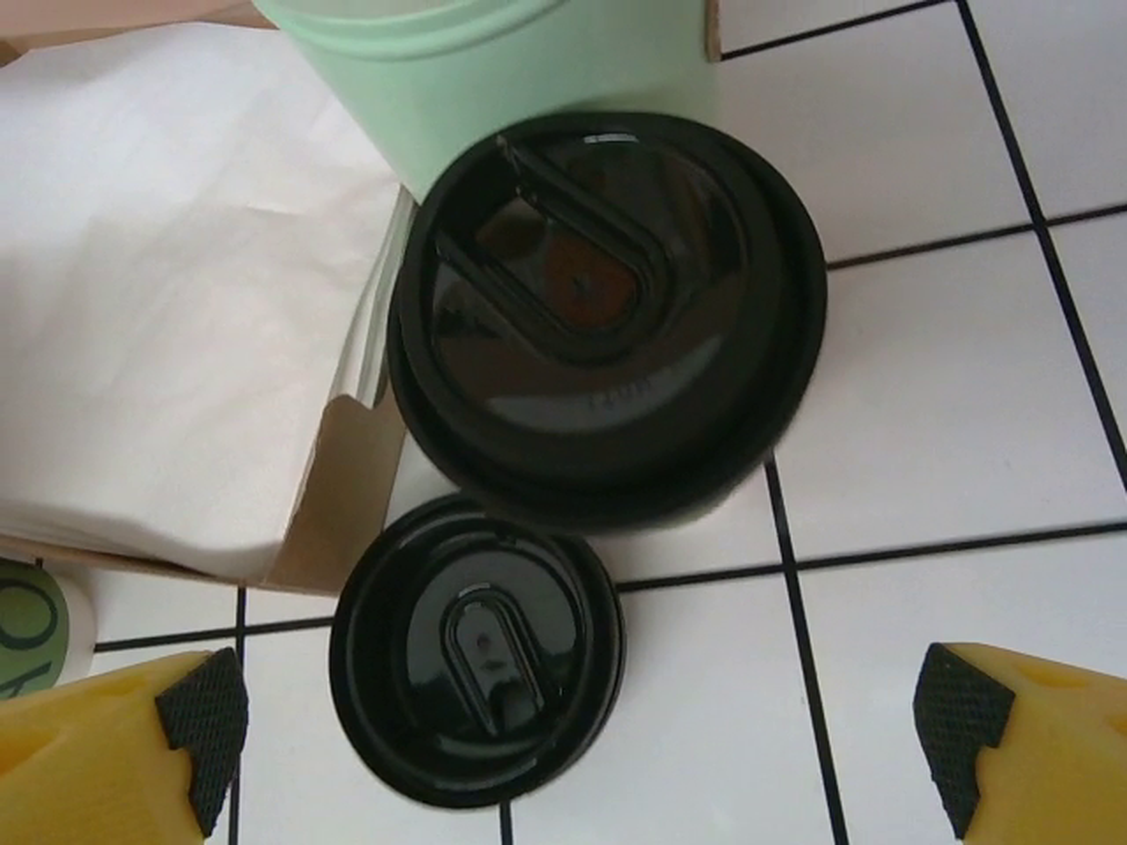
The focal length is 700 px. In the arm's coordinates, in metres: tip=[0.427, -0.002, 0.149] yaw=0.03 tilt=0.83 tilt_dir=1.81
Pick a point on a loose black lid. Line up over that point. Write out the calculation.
Loose black lid: pixel (478, 657)
Spot straight below the gripper: (677, 678)
Offset right in the image ≈ -0.060 m
Offset up in the image ≈ 0.008 m
Image right, in the arm's axes = (cos(yaw), sin(yaw)) = (cos(0.03), sin(0.03)) = (1.000, 0.030)
Image up, in the arm's axes = (-sin(yaw), cos(yaw)) = (-0.030, 1.000)
Move = offset right · image right + offset up · image up = -0.060 · (1.000, 0.030) + 0.008 · (-0.030, 1.000) = (-0.060, 0.006) m
Goal = tip + move = (0.427, -0.002) + (-0.060, 0.006) = (0.367, 0.004) m
Length of the move = √((-0.060)² + 0.006²) = 0.060 m
Lined up before moving (within 0.02 m)? 0.060 ≥ 0.02, so no
